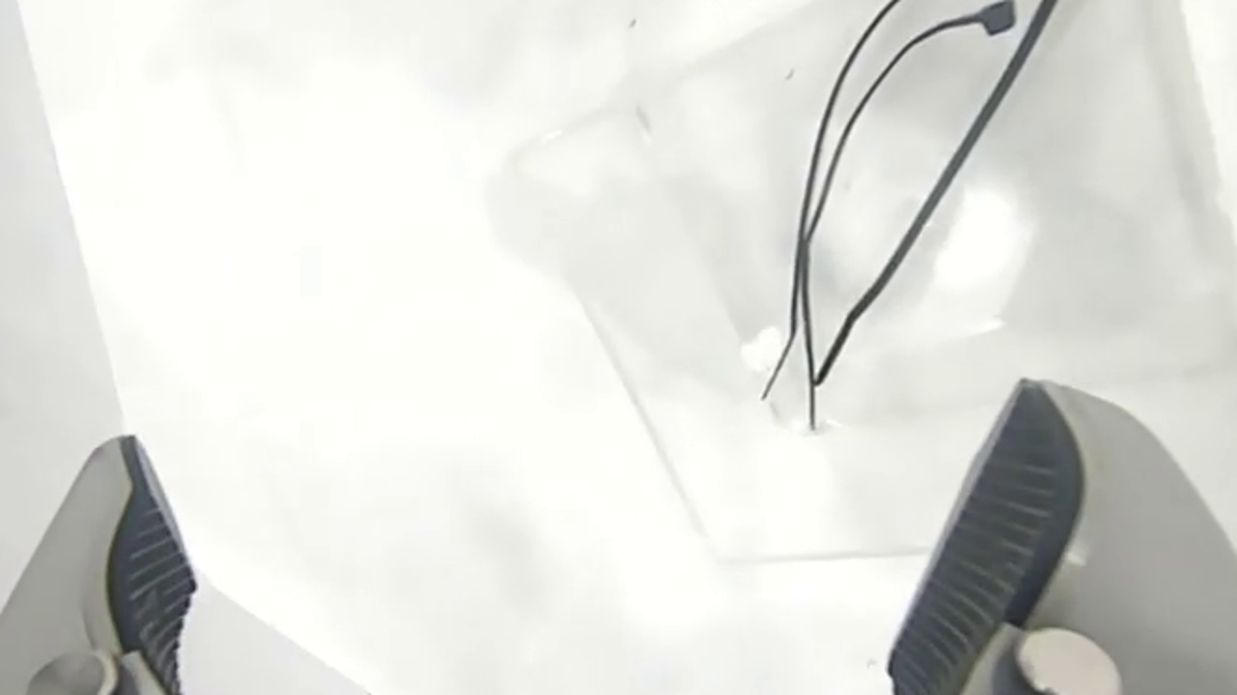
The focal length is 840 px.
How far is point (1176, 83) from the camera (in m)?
0.13
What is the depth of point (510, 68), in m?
0.18
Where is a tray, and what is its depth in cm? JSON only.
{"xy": [1213, 246], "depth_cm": 13.7}
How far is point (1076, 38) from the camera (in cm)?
13.2
